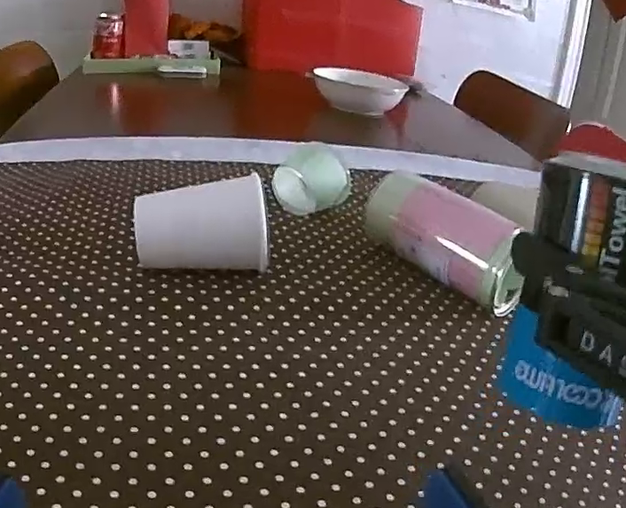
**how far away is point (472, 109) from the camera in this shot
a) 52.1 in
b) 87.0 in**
a)

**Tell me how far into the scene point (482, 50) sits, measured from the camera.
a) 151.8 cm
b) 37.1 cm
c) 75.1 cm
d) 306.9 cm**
a)

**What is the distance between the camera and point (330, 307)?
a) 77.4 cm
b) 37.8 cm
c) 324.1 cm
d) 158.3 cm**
b)

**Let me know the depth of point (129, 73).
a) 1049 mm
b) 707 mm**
a)

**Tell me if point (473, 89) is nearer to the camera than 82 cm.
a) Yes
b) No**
b)

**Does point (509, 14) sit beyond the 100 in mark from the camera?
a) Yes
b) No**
b)

